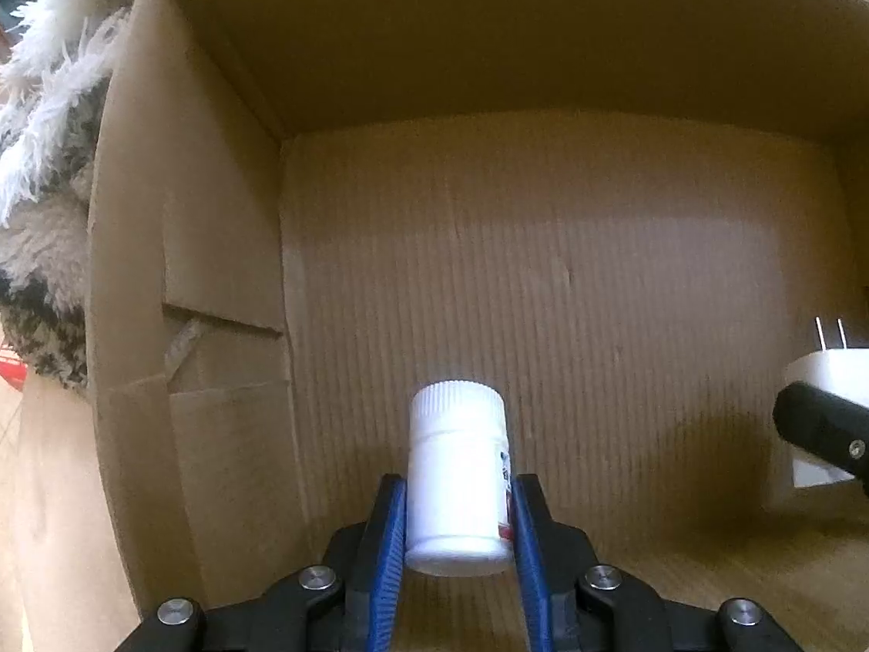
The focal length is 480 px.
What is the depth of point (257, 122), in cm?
13.7
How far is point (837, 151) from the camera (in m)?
0.17
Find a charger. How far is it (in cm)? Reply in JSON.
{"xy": [841, 378], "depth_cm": 10.9}
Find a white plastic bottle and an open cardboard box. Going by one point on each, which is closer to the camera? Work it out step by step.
White plastic bottle: pixel (458, 478), depth ≈ 10.3 cm
Open cardboard box: pixel (565, 270), depth ≈ 16.6 cm
Depths: 10.3 < 16.6
Answer: white plastic bottle
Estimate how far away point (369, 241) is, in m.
0.16
